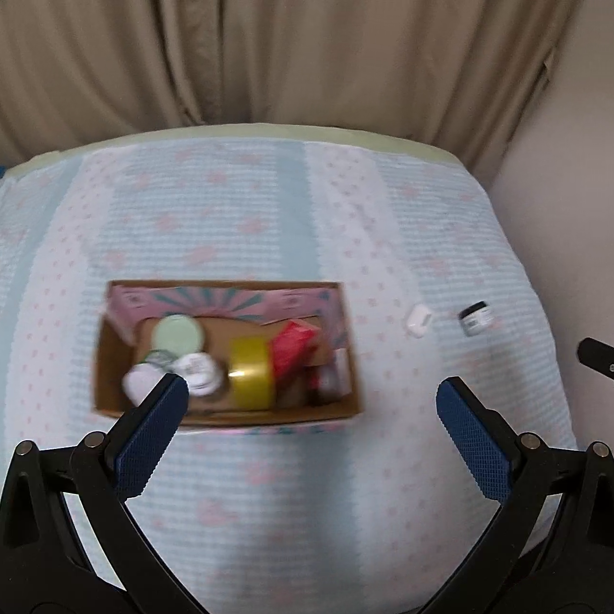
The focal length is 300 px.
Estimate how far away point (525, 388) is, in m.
0.437
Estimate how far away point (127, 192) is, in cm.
49.2
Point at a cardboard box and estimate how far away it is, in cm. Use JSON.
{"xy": [114, 358], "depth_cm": 31.2}
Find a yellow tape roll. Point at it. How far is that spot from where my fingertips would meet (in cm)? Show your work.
Where the fingertips would meet: pixel (312, 379), depth ≈ 13.1 cm
Yellow tape roll: pixel (250, 369), depth ≈ 31.7 cm
Ahead = object depth − fingertip depth = 31.7 − 13.1 = 18.6 cm
Right of the fingertips ≈ -6.9 cm
Down from the fingertips ≈ 4.0 cm
Distance = √(ahead² + right² + down²) = √(18.6² + (-6.9)² + 4.0²) = 20.2 cm
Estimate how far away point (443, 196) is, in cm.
62.4
